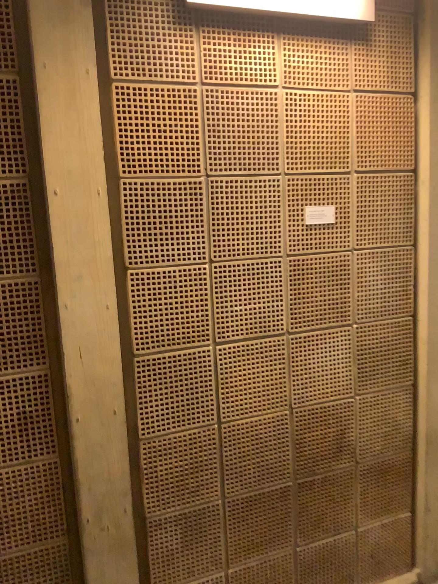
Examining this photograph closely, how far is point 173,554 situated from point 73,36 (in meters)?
1.51

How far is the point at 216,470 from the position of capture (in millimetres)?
1539

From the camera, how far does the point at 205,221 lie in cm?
143

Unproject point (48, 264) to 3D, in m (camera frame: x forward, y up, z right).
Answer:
(1.29, 0.07, -0.46)

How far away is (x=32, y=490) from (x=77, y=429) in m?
0.21

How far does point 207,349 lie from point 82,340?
1.24ft

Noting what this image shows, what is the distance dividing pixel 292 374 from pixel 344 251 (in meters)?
0.44

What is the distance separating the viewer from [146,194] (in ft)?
4.48

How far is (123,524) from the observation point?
4.64 feet

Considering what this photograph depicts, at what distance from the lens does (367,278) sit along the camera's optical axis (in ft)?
5.44

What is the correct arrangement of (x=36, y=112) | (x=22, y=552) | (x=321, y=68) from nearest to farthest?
1. (x=36, y=112)
2. (x=22, y=552)
3. (x=321, y=68)

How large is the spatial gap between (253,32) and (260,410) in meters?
1.15

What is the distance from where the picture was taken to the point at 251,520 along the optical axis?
1607mm

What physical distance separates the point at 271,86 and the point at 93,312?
846 millimetres

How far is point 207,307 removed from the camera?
1467 millimetres

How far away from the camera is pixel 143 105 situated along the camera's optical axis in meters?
1.33

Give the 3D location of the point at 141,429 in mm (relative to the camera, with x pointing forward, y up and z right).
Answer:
(1440, -412, -233)

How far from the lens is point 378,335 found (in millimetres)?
1703

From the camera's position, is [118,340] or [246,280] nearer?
[118,340]

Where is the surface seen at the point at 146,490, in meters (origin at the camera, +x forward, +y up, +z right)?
(1.47, -0.61, -0.22)

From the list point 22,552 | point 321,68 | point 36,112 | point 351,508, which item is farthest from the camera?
point 351,508

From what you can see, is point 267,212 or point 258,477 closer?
point 267,212
